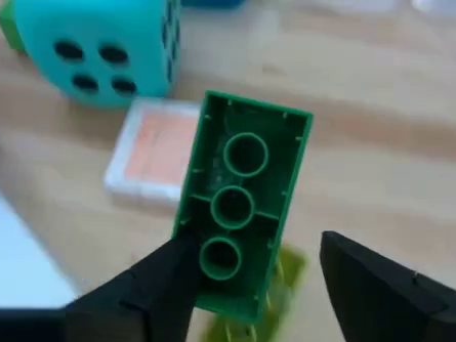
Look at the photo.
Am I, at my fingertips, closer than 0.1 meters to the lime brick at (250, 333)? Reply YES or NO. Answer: YES
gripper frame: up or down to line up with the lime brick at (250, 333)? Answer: down
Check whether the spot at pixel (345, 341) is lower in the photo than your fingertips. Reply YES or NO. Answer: YES
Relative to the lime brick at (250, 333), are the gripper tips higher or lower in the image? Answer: higher
